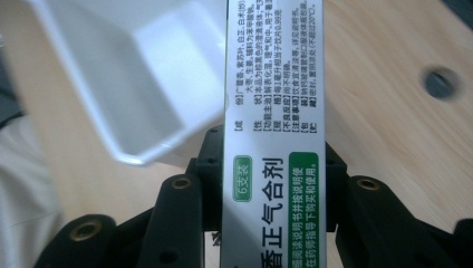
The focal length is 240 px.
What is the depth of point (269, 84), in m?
0.074
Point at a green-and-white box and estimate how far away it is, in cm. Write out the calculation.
Location: (273, 221)
Edge pixels: (225, 133), (324, 133)
Size in the image = 324 − 225 = 99 px
True size ≈ 2.9 cm
Distance = focal length × true size / size in the image = 240 × 2.9 / 99 = 7.0 cm
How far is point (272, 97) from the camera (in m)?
0.074
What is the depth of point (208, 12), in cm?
36.5
